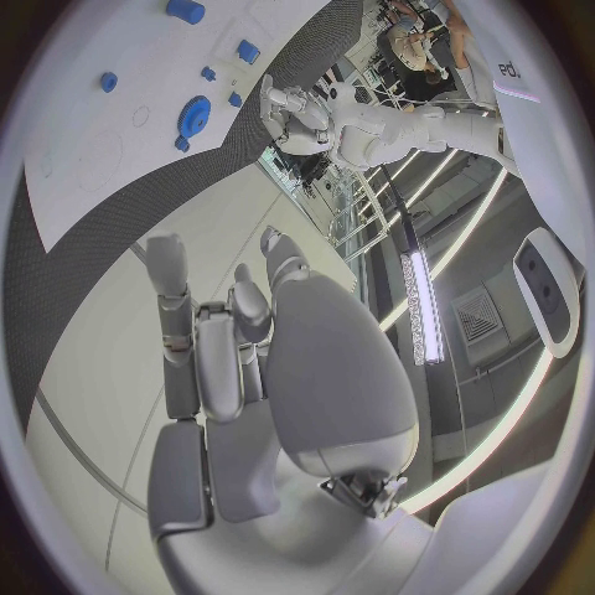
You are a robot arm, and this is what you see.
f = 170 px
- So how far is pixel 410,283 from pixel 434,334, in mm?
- Straight line: 190 millimetres.
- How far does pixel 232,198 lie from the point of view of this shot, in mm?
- Roughly 1157 millimetres.
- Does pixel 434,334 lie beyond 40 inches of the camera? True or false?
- false
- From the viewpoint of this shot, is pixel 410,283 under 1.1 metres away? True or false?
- true
